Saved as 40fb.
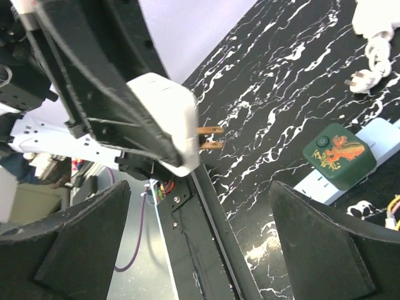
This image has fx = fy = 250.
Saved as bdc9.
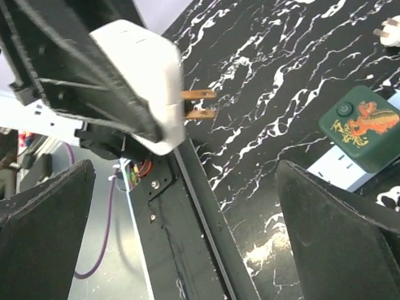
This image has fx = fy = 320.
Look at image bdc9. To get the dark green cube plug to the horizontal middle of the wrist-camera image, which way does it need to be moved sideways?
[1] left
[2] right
[1] left
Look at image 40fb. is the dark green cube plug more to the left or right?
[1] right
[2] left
[1] right
